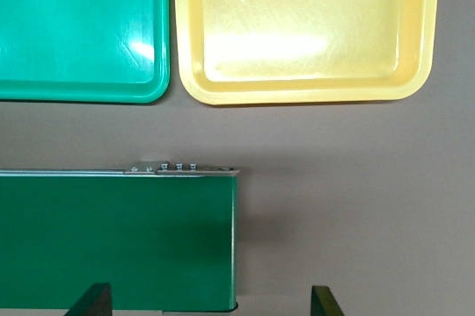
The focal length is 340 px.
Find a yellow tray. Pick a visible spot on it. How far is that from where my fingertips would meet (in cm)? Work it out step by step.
Where the fingertips would meet: at (214, 294), depth: about 16.4 cm
Yellow tray: at (288, 31), depth: about 37.3 cm
Forward = object depth - fingertip depth = 37.3 - 16.4 = 20.9 cm
Right of the fingertips: about 6.8 cm
Down from the fingertips: about -21.4 cm
Total distance = sqrt(forward^2 + right^2 + down^2) = sqrt(20.9^2 + 6.8^2 + (-21.4)^2) = 30.7 cm
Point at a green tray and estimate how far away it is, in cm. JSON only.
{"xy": [50, 29], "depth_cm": 37.5}
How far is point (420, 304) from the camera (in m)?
0.438
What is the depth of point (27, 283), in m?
0.359
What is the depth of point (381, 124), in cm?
39.2
